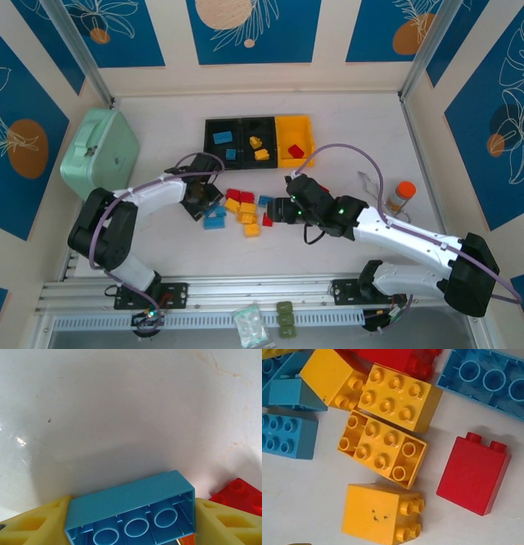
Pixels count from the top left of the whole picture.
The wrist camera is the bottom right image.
Q: So how long's the yellow-orange lego at 383,512? A rough figure will do. Reply in plain English.
A: I make the yellow-orange lego at 383,512 about 2 inches.
Q: Test: the yellow-orange lego at 383,512 width greater than 0.9 inches? Reply YES or NO.
A: YES
Q: Compute the depth of the yellow-orange lego at 383,512 in camera coordinates. A rough figure will do. Reply in plain English.
A: Roughly 8 inches from the viewpoint.
